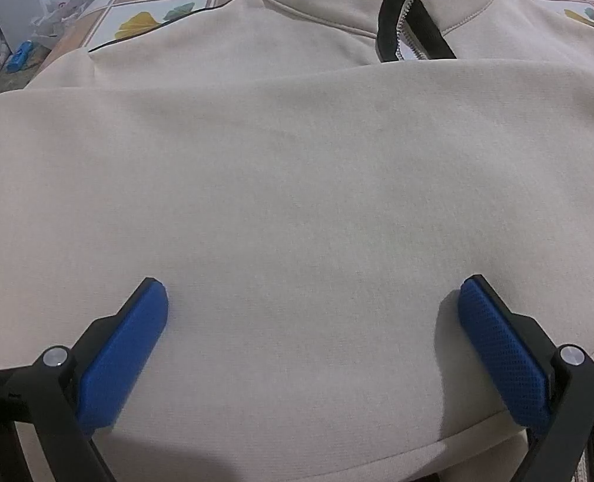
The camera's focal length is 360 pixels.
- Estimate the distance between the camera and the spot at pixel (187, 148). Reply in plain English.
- Around 14.0 cm.
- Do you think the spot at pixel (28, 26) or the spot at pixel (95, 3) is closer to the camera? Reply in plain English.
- The spot at pixel (95, 3) is closer.
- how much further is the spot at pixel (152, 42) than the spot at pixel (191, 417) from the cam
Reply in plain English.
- Roughly 8.0 cm farther from the camera.
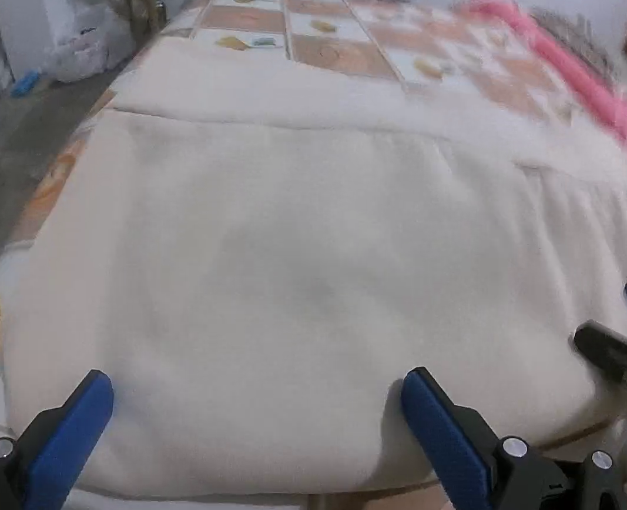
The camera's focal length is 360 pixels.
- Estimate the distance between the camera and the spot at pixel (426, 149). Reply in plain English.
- Around 16.7 cm.
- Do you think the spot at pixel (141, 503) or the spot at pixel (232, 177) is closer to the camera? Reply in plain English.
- The spot at pixel (141, 503) is closer.
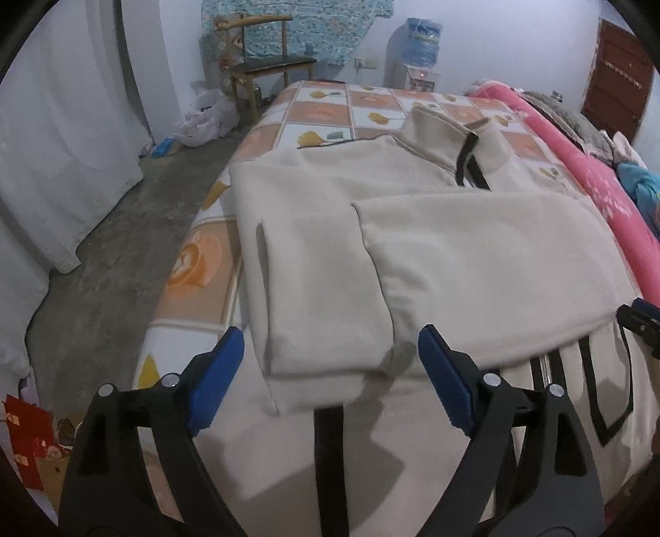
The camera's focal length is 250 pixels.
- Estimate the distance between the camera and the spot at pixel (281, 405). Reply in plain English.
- Around 11.3 cm.
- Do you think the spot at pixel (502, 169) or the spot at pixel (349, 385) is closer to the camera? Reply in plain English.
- The spot at pixel (349, 385) is closer.
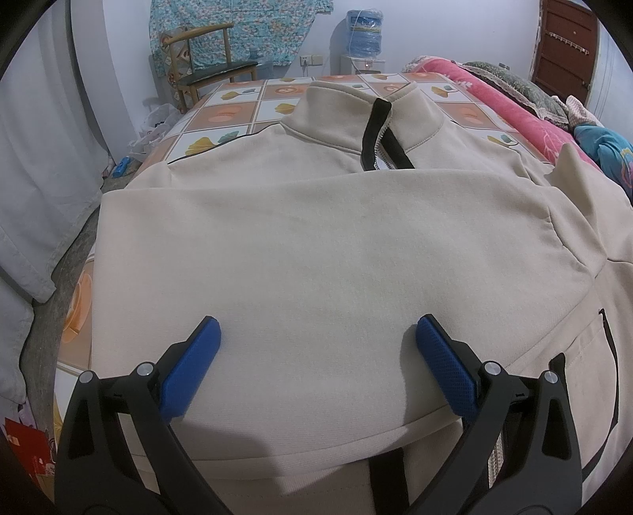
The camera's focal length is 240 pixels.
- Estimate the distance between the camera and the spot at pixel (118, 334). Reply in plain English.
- Around 9.9 cm.
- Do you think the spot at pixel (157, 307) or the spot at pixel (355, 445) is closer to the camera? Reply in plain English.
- The spot at pixel (355, 445) is closer.
